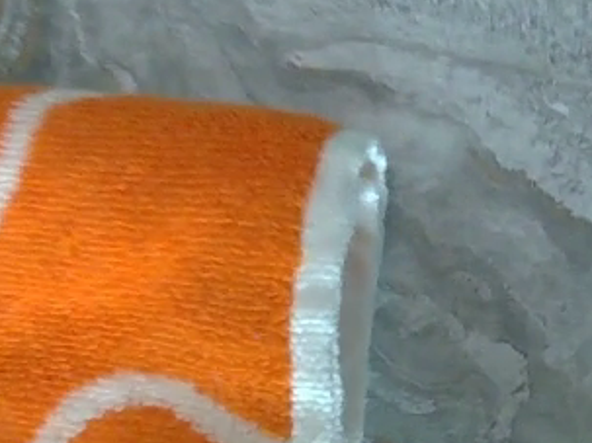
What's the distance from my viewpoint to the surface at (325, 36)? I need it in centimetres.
14.7 centimetres
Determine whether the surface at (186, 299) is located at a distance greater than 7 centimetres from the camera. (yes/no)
yes
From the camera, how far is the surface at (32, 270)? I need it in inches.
5.3 inches
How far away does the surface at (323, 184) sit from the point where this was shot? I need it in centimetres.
11.5 centimetres
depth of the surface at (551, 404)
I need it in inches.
5.1 inches
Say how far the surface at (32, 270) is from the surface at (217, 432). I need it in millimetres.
42 millimetres
